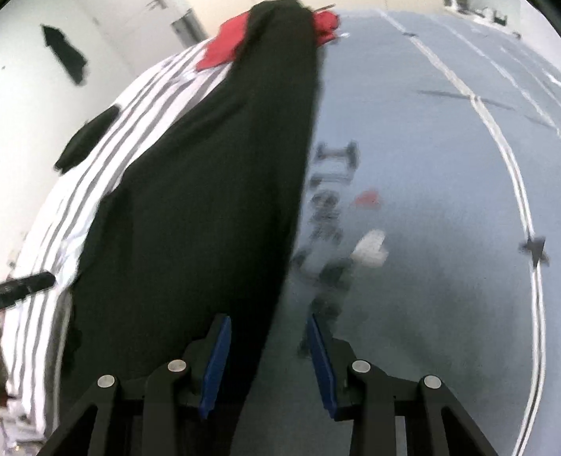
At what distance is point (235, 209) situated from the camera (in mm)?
198

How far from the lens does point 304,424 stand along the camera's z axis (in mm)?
116

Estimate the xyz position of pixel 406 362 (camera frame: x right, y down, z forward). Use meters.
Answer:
(0.080, 0.080, 0.119)

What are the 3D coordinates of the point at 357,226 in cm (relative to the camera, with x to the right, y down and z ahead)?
(5.7, -0.2, 17.4)

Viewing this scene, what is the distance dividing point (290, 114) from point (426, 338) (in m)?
0.252

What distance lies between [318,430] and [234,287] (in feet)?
0.378

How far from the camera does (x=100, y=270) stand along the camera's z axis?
0.202 m

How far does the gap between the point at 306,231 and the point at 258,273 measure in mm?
48

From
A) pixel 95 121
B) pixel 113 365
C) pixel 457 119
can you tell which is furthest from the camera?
pixel 95 121

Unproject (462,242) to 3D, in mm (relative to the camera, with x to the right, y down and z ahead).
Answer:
(136, 6, 145)

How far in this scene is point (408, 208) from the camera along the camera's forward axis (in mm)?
170

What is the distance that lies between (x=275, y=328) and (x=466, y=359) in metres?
0.136

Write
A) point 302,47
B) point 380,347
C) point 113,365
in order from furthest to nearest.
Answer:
point 302,47 → point 113,365 → point 380,347

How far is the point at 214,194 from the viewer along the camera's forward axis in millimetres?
212

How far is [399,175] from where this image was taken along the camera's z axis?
0.614 ft

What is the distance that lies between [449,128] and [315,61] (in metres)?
0.256

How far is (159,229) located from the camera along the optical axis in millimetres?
209

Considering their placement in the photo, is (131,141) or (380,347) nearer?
(380,347)

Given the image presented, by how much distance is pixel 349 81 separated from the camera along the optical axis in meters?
0.290

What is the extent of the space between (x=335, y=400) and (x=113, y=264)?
23.4 centimetres

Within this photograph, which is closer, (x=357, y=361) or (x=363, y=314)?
(x=357, y=361)

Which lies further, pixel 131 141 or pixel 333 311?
pixel 131 141

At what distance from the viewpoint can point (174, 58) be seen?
0.809 m
